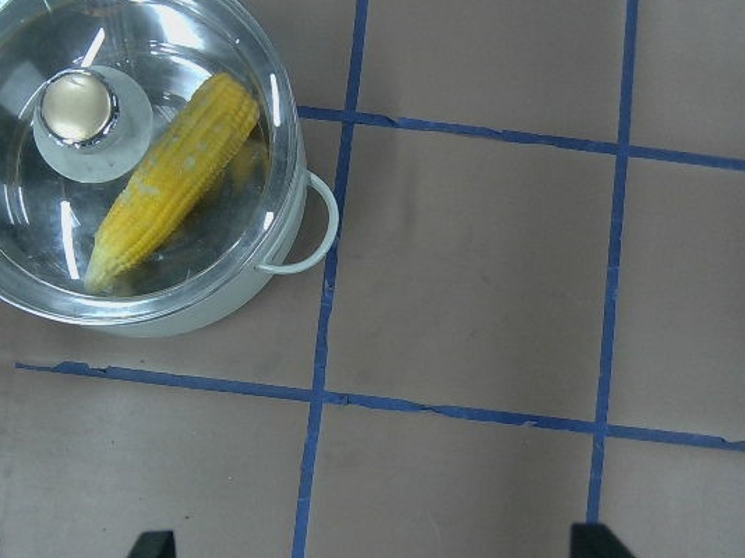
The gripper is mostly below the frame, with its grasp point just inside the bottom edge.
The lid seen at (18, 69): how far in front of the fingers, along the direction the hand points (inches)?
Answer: 12.2 inches
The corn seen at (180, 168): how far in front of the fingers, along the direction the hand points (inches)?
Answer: 12.0 inches
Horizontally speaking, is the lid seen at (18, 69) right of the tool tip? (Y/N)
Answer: N
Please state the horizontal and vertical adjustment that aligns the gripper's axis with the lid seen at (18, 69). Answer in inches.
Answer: left: 8.7 inches, up: 7.5 inches
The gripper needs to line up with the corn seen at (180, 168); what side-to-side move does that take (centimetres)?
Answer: left: 11.0 centimetres
